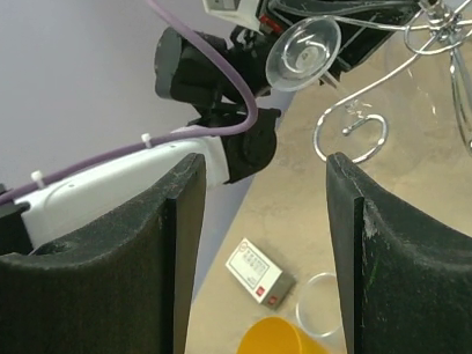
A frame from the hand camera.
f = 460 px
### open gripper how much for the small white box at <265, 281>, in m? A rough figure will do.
~0.05 metres

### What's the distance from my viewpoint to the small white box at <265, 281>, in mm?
~659 millimetres

